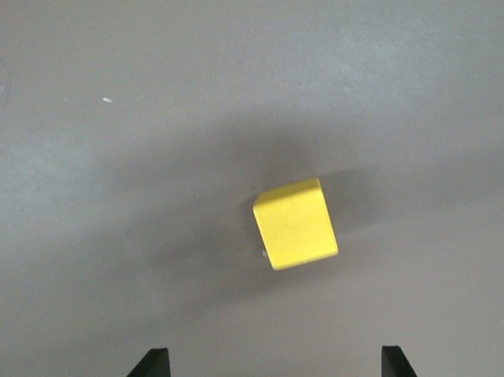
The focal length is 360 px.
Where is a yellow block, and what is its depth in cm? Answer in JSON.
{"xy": [292, 216], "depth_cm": 25.5}
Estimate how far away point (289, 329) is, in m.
0.333
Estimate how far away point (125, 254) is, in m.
0.313
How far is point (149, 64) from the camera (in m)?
0.269
